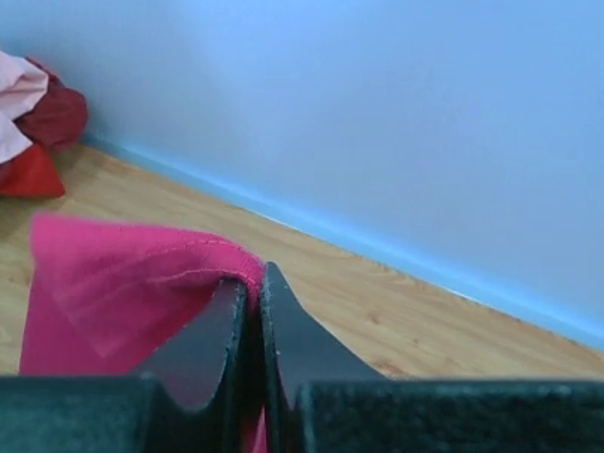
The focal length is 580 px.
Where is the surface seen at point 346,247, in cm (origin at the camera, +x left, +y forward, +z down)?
(-6.0, 81.5, 2.9)

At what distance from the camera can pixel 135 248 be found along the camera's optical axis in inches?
5.66

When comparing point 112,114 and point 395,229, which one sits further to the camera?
point 112,114

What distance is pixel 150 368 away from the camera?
84mm

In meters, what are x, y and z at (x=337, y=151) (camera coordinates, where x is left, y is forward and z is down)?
(-0.044, 0.743, -0.096)

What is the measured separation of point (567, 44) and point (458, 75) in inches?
4.15

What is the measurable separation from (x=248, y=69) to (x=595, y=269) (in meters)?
0.483

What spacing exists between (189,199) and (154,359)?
765 mm

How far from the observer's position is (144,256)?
14.2 centimetres

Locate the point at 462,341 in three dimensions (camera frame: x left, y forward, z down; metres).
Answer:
(-0.198, 0.737, 0.142)

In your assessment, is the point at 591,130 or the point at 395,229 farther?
the point at 395,229

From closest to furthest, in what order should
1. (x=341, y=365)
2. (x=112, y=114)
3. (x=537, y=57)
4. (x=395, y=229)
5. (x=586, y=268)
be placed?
(x=341, y=365)
(x=537, y=57)
(x=586, y=268)
(x=395, y=229)
(x=112, y=114)

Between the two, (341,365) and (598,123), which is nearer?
(341,365)

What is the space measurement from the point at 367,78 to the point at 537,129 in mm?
188

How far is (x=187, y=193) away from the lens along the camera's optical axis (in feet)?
2.765

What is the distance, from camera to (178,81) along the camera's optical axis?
76.5 centimetres

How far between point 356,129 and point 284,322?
2.040 ft

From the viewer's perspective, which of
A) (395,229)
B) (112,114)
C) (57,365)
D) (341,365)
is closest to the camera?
(341,365)

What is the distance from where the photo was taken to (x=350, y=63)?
65.1 centimetres

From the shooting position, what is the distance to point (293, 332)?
9.9cm

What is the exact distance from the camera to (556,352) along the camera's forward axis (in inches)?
29.34

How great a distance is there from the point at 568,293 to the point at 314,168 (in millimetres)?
359

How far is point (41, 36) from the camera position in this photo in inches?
31.80
